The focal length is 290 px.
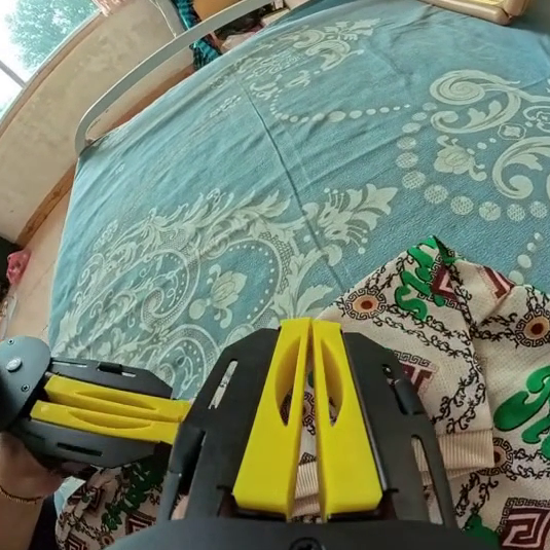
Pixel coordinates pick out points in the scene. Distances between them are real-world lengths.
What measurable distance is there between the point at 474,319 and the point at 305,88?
0.42 metres

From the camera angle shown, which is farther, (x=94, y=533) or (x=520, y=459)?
(x=94, y=533)

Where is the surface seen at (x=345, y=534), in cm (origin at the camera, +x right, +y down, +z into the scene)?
(1.2, 4.7, 3.8)

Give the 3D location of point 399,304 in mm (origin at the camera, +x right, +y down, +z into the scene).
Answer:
(91, 20, 197)

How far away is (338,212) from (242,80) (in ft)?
1.43

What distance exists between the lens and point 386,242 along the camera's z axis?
0.24m

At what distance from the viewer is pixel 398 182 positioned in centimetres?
25.9

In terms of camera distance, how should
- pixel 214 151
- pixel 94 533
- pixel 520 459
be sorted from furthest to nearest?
pixel 214 151 > pixel 94 533 > pixel 520 459

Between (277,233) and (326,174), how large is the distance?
0.280ft

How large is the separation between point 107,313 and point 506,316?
448 millimetres

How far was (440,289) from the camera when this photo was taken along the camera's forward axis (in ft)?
0.59

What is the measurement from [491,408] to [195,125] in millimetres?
591

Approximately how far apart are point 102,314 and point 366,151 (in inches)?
15.67

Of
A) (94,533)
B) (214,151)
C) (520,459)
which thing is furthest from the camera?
(214,151)

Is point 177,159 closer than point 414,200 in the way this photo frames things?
No

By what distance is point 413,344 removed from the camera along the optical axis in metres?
0.18

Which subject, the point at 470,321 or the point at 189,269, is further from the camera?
the point at 189,269

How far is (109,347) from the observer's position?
1.100ft

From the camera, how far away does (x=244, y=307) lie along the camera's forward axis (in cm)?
27.2

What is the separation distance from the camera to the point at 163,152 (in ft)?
1.66

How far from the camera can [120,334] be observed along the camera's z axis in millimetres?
335

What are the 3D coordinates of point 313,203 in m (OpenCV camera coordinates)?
(0.037, -0.074, 0.292)

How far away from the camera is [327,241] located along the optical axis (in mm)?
264
